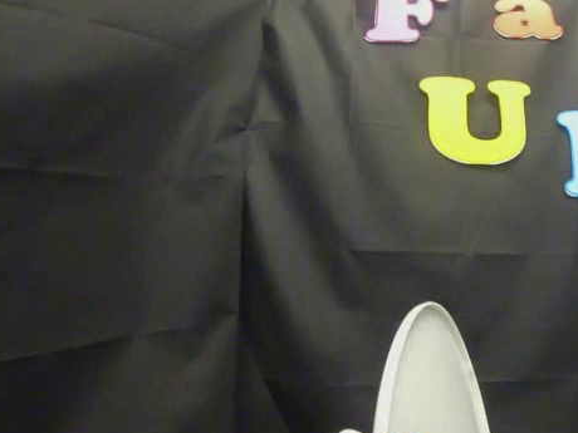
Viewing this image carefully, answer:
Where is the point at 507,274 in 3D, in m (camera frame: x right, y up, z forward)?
(0.532, -0.155, 0.900)

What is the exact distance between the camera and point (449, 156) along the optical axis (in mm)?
1001

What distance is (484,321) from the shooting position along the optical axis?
0.892m

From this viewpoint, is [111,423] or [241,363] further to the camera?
[241,363]

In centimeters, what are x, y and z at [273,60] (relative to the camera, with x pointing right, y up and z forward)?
(-7.1, 50.7, 110.5)

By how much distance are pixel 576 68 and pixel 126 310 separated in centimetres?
136.8

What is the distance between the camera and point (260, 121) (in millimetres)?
1081

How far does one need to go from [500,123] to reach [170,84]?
837mm

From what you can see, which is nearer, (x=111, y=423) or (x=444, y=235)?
(x=111, y=423)

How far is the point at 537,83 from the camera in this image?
979mm

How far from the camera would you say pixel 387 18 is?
1.144 metres

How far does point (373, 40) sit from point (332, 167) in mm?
496

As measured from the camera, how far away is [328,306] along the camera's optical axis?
0.992 meters

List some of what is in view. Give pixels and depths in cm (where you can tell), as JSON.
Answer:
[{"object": "toilet lid", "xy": [434, 393]}, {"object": "black cloth wall", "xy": [88, 249], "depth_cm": 69.0}]

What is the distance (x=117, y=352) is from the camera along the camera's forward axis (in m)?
0.704

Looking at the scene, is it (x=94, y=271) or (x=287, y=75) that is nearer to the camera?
(x=94, y=271)

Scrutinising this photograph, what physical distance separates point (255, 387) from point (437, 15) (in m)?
1.365

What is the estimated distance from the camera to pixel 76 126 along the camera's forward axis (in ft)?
2.224
